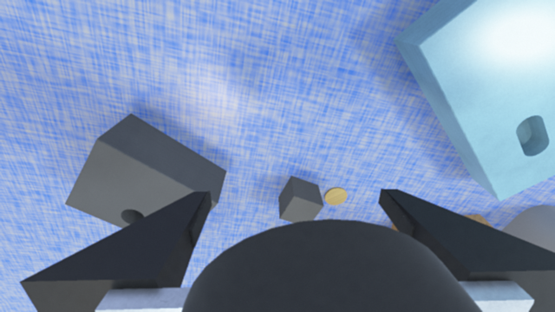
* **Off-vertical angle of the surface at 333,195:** 89 deg
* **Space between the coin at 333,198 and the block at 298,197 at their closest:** 1.0 centimetres
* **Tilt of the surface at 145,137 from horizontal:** 90 deg
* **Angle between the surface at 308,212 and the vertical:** 90 deg
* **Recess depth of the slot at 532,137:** 1.2 centimetres
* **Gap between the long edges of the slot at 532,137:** 1.5 centimetres
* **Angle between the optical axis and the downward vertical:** 32 deg
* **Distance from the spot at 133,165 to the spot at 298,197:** 10.8 centimetres
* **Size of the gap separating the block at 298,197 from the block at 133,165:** 4.9 centimetres
